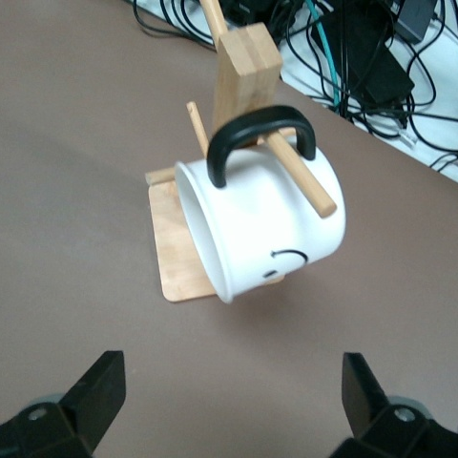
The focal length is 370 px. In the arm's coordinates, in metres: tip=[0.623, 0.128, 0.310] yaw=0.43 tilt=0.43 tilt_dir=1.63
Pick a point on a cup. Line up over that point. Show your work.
Cup: at (263, 224)
Going straight down, the gripper lands at: (210, 359)
Gap right in the picture ≈ 0.019 m
Gap up in the picture ≈ 0.076 m
Picture right, in the arm's axes = (cos(yaw), sin(yaw)) = (cos(0.43), sin(0.43)) = (0.909, 0.417)
Picture up, in the arm's axes = (-sin(yaw), cos(yaw)) = (-0.417, 0.909)
Move = gap right × picture right + gap up × picture up = 0.019 × (0.909, 0.417) + 0.076 × (-0.417, 0.909) = (-0.014, 0.077) m
Target = tip + move = (0.623, 0.128) + (-0.014, 0.077) = (0.609, 0.205) m
Distance to move = √((-0.014)² + 0.077²) = 0.078 m
Lined up before moving (within 0.02 m)? 0.078 ≥ 0.02, so no
